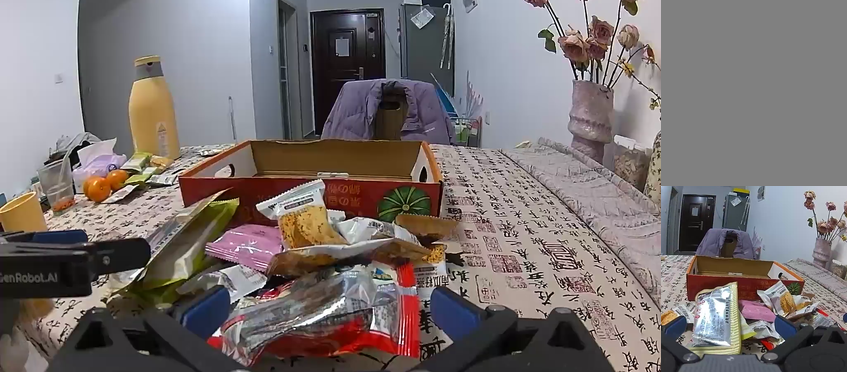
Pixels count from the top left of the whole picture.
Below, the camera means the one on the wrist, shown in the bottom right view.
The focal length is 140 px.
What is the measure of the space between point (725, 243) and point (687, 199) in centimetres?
390.4

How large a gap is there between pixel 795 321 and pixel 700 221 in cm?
486.8

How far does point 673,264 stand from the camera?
563 millimetres

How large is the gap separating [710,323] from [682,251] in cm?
488.9

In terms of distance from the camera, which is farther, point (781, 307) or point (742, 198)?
point (742, 198)

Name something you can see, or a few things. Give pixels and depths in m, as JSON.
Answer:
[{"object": "silver-and-yellow foil packet", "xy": [716, 317], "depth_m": 0.200}]

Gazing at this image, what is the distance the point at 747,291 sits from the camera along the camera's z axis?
34.4cm

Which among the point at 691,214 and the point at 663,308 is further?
the point at 691,214

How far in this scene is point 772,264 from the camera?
592 mm

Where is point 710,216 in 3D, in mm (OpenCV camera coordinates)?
(-1433, -2185, 4296)

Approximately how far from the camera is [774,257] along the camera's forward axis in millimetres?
1858

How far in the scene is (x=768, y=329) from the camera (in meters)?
0.228

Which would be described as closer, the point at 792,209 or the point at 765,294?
the point at 765,294

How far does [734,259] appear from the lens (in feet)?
1.752

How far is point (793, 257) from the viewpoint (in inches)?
56.83

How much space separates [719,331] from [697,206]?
195.26 inches

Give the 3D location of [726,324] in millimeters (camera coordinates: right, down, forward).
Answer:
(-39, 64, 187)

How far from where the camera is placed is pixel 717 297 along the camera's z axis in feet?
0.790
